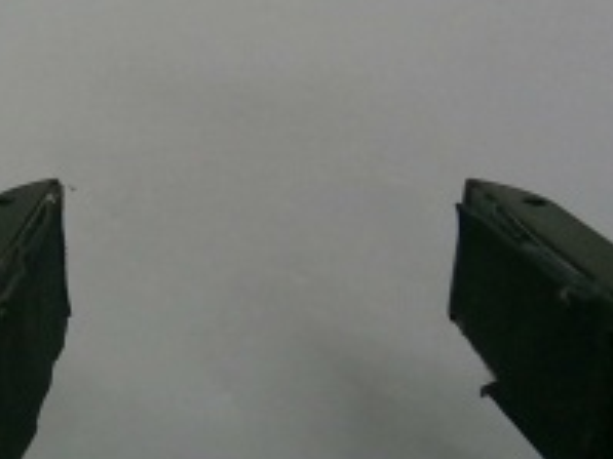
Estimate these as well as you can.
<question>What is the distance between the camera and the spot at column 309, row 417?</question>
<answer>~12.9 cm</answer>
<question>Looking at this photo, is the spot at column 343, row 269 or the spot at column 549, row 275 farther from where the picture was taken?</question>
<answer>The spot at column 343, row 269</answer>
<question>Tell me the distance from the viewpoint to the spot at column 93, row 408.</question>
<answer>~12.6 cm</answer>
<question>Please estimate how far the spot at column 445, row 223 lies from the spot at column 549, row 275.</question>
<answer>~7.2 cm</answer>
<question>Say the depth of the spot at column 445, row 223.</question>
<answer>~15.3 cm</answer>
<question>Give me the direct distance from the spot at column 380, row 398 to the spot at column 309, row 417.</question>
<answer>~1.4 cm</answer>
